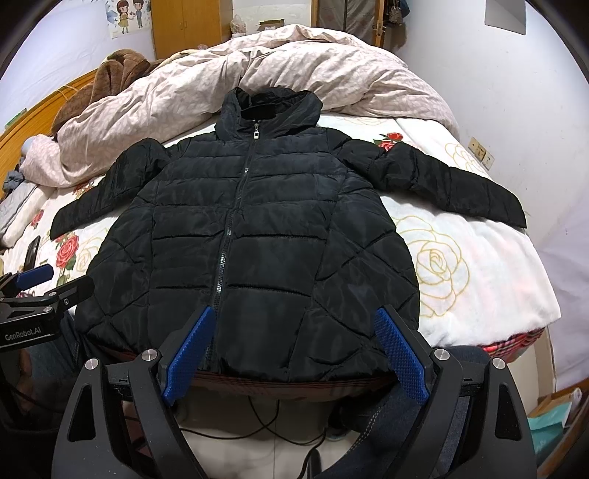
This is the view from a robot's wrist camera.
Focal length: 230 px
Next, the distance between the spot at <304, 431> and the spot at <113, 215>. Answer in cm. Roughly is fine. About 71 centimeters.
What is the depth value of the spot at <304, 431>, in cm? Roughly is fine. About 46 centimeters.
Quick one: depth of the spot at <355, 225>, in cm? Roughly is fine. About 31 centimeters.
